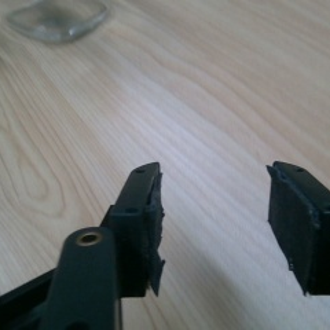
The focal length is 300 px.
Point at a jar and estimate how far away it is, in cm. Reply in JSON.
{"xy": [58, 17], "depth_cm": 24.1}
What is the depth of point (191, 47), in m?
0.229
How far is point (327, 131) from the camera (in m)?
0.186
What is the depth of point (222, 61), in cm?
22.1
